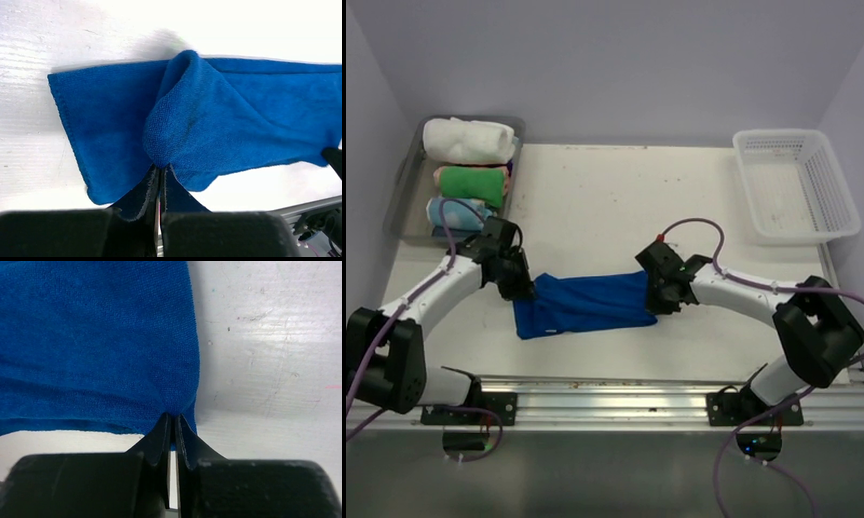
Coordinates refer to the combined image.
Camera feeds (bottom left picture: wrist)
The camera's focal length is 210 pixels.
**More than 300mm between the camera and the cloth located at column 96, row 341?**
no

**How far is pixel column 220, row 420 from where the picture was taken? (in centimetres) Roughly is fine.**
16cm

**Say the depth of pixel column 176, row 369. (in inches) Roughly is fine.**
5in

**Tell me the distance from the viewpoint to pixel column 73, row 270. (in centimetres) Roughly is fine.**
11cm

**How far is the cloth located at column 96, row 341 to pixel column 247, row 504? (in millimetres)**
133mm

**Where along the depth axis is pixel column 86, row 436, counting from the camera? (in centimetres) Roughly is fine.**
20cm

